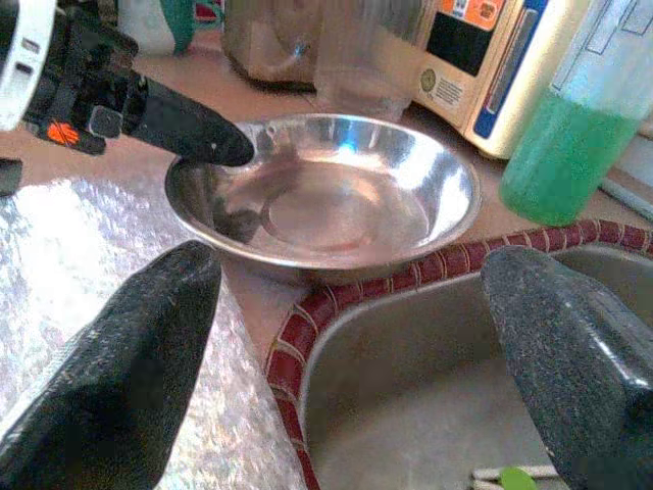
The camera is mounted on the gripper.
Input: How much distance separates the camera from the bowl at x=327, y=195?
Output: 0.265 m
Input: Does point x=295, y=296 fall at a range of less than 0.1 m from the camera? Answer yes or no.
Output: no
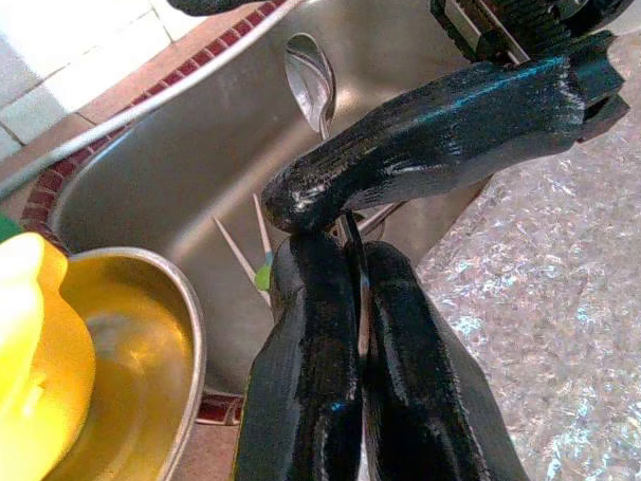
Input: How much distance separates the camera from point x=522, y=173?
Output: 0.196 m
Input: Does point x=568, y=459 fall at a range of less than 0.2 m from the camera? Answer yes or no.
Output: yes
